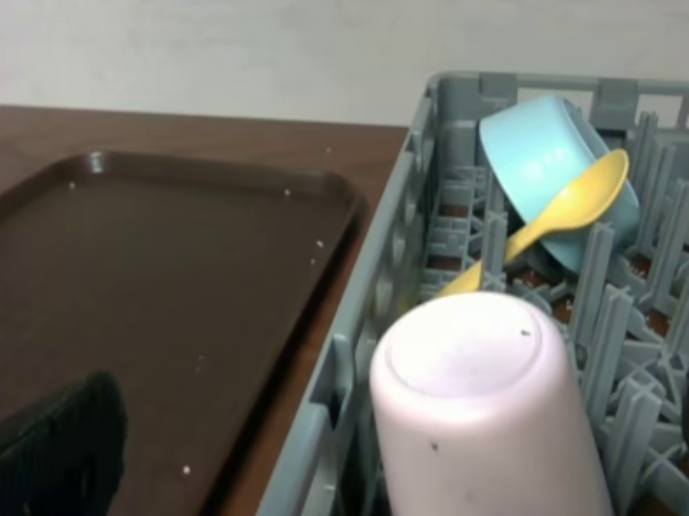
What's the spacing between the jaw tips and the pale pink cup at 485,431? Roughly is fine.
0.05 meters
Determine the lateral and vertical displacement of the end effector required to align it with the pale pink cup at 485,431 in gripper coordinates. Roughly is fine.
right 0.02 meters, down 0.04 meters
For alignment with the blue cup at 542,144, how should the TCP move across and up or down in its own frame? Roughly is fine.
right 0.08 meters, down 0.03 meters
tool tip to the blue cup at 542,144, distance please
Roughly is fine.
0.25 meters
